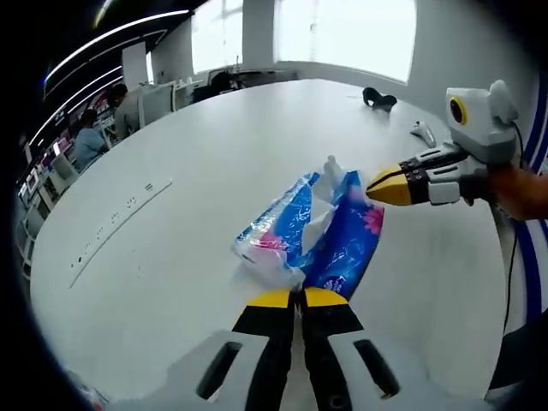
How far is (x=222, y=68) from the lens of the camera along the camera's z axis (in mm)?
1883

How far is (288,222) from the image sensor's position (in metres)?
0.12

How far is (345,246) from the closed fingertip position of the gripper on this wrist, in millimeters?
59

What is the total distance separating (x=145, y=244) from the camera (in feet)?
0.55

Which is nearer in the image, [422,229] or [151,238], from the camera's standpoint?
[151,238]

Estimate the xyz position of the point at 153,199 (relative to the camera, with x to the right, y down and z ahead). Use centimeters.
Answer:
(-21.5, -1.9, 22.1)

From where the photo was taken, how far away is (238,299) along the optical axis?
5.49 inches

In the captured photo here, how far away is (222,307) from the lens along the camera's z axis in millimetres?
133

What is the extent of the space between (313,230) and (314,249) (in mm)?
12

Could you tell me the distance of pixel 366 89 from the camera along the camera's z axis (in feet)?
2.03

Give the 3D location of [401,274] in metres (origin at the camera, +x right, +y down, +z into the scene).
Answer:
(0.113, 0.065, 0.155)

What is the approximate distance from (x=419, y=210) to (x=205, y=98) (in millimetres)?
2511

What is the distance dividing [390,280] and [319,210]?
4.18 inches

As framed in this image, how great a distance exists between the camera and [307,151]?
30.7 centimetres

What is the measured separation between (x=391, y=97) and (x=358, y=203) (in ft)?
2.16

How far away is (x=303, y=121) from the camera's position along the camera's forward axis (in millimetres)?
420

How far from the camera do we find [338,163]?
0.936 ft

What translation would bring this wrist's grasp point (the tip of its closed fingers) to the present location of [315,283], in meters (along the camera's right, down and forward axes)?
(0.020, 0.004, 0.002)

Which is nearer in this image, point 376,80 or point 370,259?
point 370,259

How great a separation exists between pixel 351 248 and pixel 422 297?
101mm

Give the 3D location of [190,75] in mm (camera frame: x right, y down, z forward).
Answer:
(-2320, -3093, 2777)

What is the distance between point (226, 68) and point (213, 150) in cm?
264.5

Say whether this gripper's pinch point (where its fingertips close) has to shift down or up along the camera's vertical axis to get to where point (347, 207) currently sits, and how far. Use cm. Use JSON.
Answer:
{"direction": "up", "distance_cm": 5.4}

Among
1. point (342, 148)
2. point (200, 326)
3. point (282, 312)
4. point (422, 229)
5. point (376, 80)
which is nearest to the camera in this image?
point (282, 312)

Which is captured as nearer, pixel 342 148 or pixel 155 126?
pixel 342 148

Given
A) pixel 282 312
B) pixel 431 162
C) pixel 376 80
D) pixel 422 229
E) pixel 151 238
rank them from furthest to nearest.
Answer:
1. pixel 376 80
2. pixel 422 229
3. pixel 151 238
4. pixel 431 162
5. pixel 282 312

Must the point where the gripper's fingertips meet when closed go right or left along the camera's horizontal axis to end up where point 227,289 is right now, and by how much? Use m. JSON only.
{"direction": "left", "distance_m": 0.055}
